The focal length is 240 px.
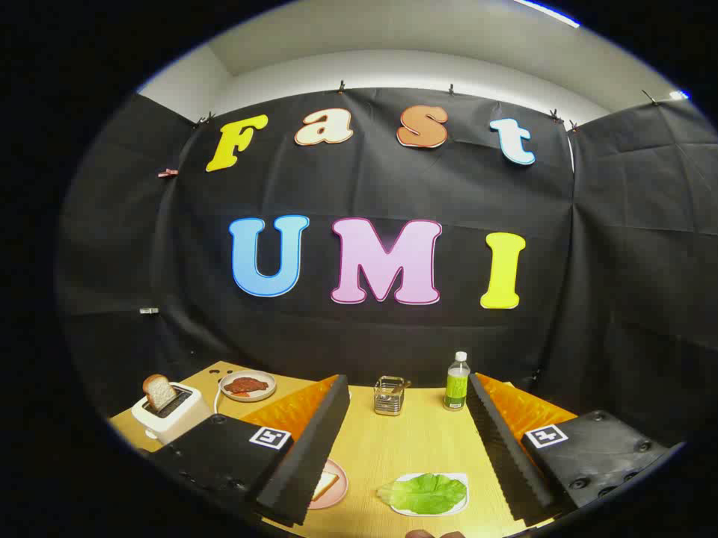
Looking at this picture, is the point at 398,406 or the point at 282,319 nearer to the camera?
the point at 398,406

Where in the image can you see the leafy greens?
(422,493)

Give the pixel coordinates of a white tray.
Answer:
(460, 506)

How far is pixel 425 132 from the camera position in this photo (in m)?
0.807

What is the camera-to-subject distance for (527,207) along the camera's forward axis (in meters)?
0.753

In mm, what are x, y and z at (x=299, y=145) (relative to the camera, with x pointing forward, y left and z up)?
(851, 267, 561)

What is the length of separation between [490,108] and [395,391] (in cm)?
134.0

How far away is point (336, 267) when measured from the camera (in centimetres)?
82.9

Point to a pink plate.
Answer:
[340, 485]

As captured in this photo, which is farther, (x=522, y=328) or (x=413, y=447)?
(x=522, y=328)

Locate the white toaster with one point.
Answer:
(170, 415)

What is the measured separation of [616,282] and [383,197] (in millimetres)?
950

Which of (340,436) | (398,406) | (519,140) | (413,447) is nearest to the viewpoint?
(413,447)

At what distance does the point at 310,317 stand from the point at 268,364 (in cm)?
30.7

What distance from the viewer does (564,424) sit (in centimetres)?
4.7

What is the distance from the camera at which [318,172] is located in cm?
83.8

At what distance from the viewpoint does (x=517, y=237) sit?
75.7 centimetres

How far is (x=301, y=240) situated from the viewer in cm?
84.2

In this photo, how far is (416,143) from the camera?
2.656ft

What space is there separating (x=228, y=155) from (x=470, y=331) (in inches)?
52.64

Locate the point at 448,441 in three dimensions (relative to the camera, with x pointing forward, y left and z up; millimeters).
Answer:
(414, -183, -476)
